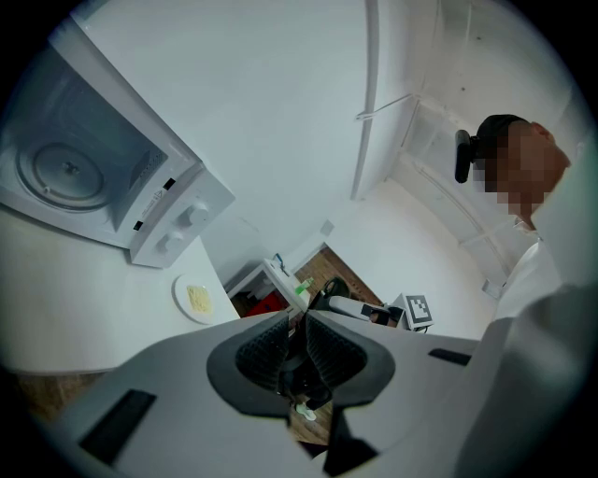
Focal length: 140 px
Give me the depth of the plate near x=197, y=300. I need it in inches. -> 12.3
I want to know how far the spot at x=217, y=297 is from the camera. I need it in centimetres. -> 39.0
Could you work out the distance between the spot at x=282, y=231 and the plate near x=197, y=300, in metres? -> 1.129
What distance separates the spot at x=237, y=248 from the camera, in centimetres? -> 111.7
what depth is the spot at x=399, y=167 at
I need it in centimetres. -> 186.7
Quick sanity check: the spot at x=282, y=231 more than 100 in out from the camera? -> no
